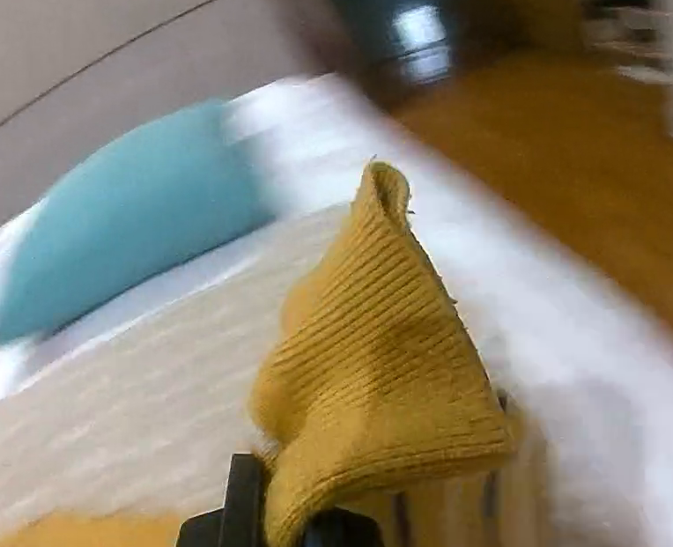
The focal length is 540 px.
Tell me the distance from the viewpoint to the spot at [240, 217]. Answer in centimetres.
approximately 65.6 centimetres
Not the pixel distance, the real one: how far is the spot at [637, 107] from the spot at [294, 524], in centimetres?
approximately 203.0 centimetres
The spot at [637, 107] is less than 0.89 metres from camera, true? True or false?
false
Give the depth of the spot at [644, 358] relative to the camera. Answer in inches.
approximately 12.1 inches
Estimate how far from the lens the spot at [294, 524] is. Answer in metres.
approximately 0.081 metres
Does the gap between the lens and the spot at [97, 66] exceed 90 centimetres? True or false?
true
